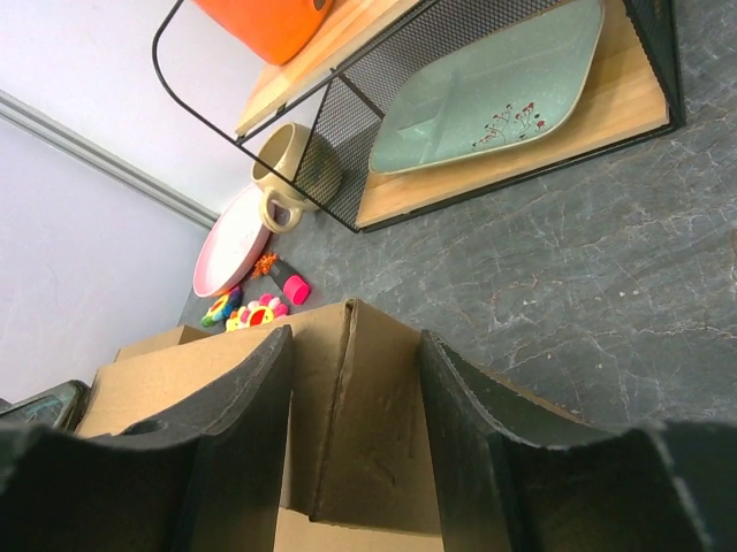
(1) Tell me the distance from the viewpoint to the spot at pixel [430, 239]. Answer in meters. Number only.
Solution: 0.401
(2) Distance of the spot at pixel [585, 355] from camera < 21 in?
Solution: yes
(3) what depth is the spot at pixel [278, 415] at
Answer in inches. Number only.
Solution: 4.4
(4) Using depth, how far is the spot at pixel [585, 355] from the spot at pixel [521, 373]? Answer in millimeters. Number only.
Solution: 41
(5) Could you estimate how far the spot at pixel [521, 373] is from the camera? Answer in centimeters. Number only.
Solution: 28.4
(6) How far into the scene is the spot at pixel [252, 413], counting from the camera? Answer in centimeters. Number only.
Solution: 8.8
